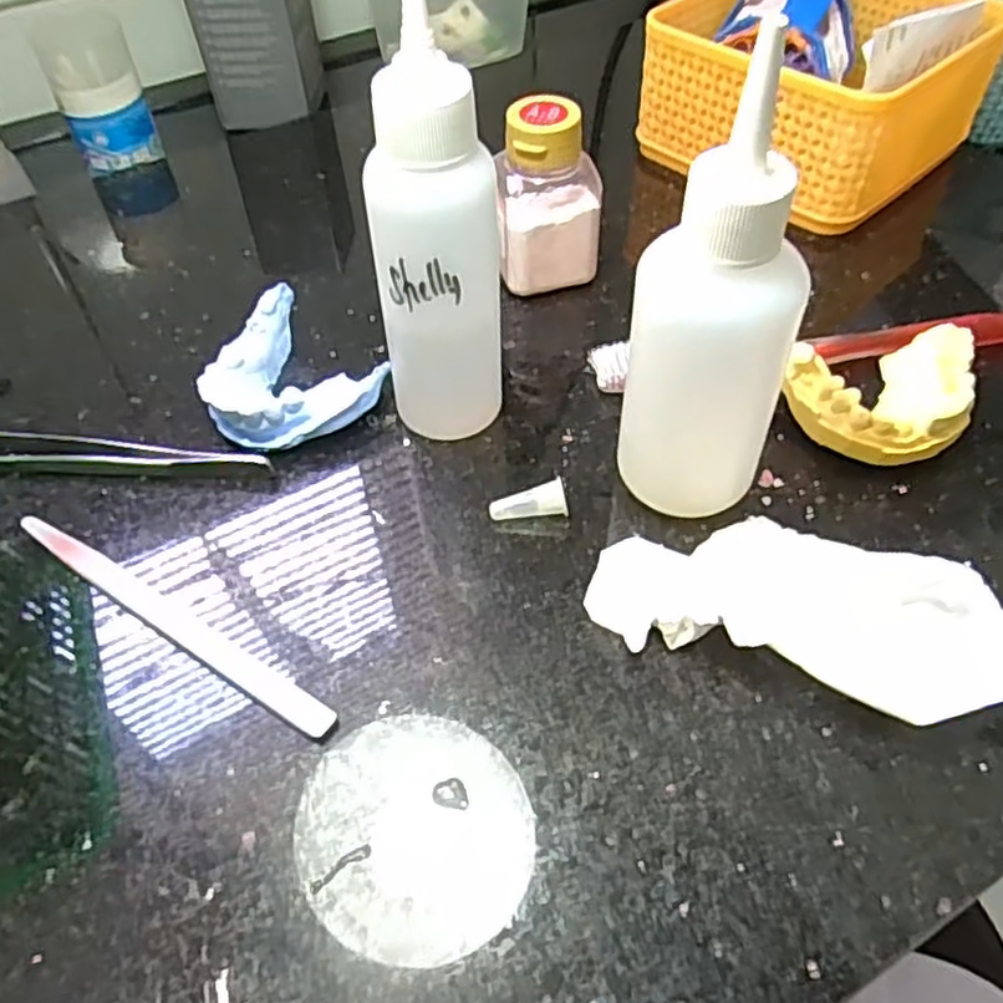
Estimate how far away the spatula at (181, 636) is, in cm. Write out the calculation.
Endpoints: (20, 520), (331, 730)
True size ≈ 11.8 cm
Apparent size = √((331 - 20)² + (730 - 520)²) = 375 px
Focal length ≈ 820 px
Distance = focal length × true size / apparent size = 820 × 11.8 / 375 = 25.8 cm
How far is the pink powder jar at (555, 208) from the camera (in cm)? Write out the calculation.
Endpoints: (542, 94), (556, 291)
True size ≈ 8.1 cm
Apparent size = √((556 - 542)² + (291 - 94)²) = 197 px
Distance = focal length × true size / apparent size = 820 × 8.1 / 197 = 33.7 cm
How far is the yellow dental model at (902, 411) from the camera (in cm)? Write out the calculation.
Endpoints: (783, 395), (975, 395)
True size ≈ 6.8 cm
Apparent size = 975 - 783 = 192 px
Distance = focal length × true size / apparent size = 820 × 6.8 / 192 = 29.0 cm
